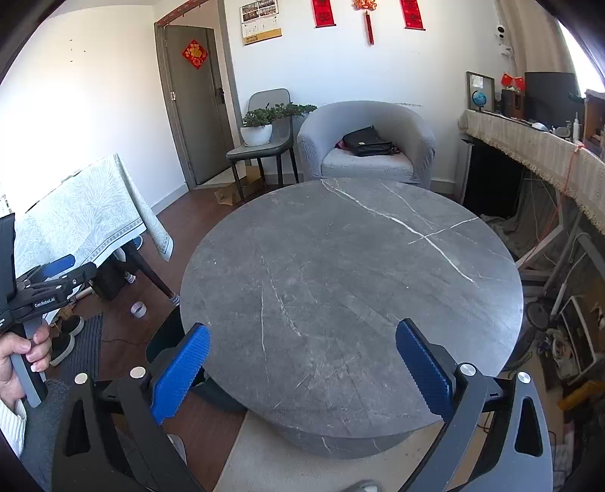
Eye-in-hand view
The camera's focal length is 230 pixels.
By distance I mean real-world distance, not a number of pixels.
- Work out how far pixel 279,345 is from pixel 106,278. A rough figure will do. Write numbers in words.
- one thousand three hundred forty-four millimetres
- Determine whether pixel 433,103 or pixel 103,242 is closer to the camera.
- pixel 103,242
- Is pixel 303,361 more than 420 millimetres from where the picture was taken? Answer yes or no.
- no
